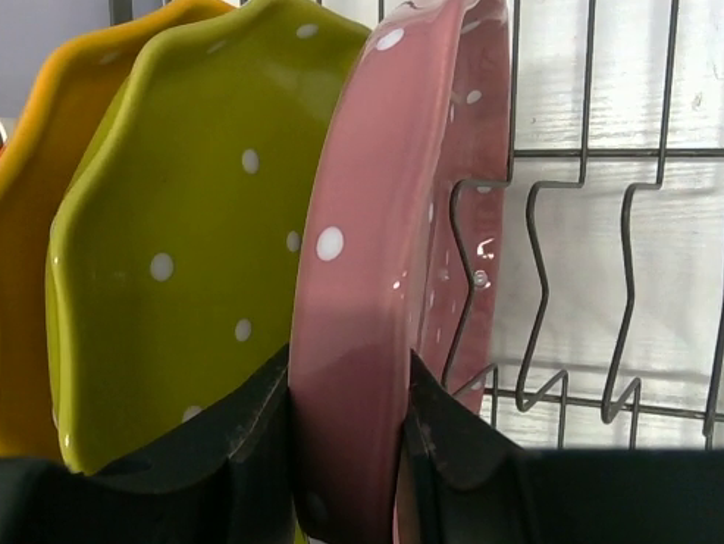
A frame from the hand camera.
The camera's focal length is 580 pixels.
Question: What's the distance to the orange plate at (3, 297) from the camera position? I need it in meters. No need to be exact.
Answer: 0.14

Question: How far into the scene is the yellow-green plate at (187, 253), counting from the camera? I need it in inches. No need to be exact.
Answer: 6

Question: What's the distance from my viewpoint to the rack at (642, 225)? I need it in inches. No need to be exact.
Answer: 10

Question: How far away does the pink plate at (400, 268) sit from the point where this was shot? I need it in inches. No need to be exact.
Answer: 4

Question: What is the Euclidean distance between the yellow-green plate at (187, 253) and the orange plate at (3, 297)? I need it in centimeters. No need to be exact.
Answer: 4

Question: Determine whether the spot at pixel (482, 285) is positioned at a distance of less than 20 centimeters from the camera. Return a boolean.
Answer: false

